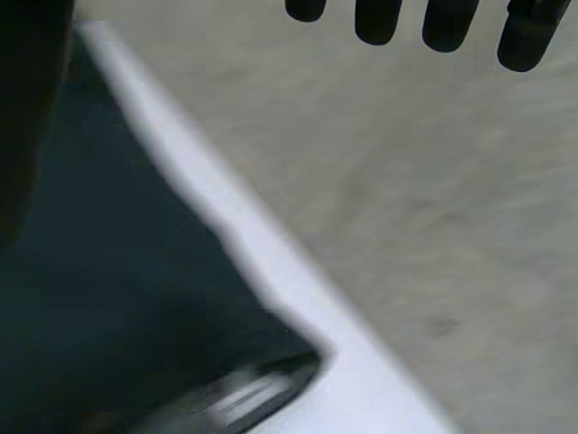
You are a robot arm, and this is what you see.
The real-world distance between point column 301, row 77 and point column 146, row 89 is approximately 238 mm.
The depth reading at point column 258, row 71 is 684 mm.
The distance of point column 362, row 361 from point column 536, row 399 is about 186 mm.
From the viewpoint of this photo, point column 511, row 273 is 541 mm away.
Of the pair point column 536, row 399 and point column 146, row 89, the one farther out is point column 146, row 89.
